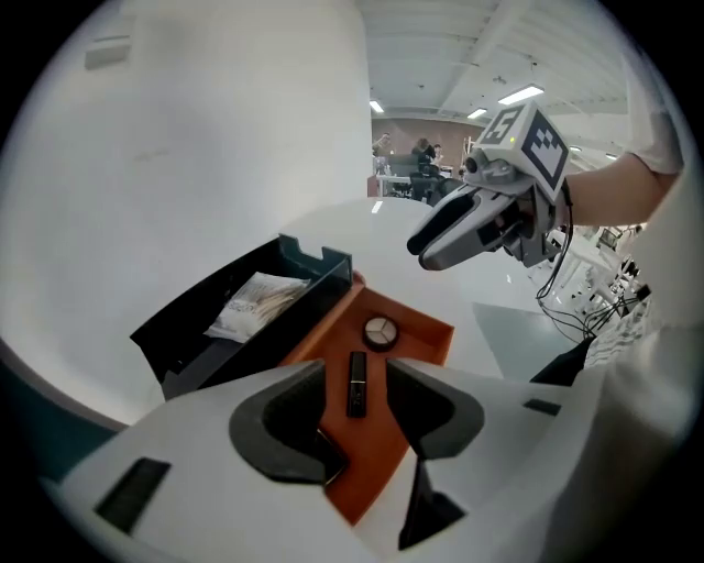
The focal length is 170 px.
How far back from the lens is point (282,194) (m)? 0.51 m.
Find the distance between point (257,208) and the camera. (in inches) 17 in.
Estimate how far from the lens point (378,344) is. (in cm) 20 cm.
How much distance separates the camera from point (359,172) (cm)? 119 cm.
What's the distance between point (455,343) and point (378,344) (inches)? 5 in.
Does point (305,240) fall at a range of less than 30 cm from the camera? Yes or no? No.
